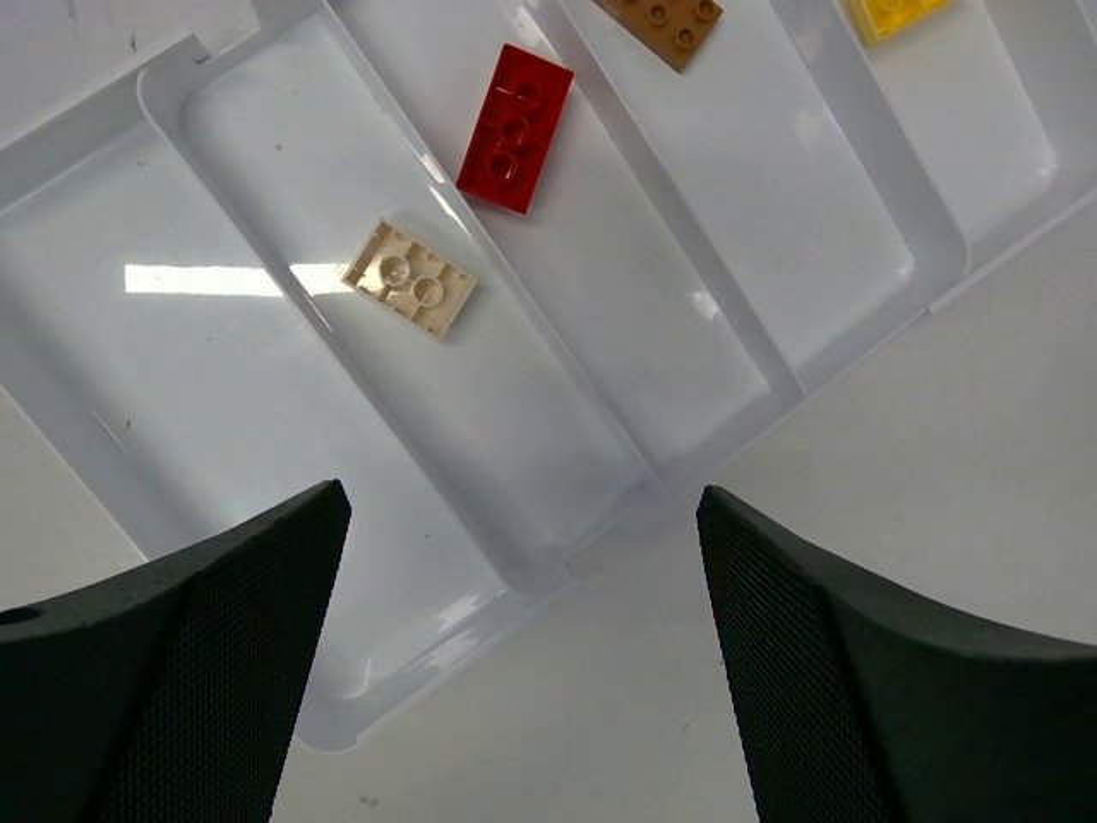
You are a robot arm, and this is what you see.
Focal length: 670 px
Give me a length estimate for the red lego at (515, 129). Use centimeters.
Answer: 6.5 centimetres
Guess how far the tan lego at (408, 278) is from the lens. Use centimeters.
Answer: 28.4 centimetres
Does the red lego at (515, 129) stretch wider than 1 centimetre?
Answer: yes
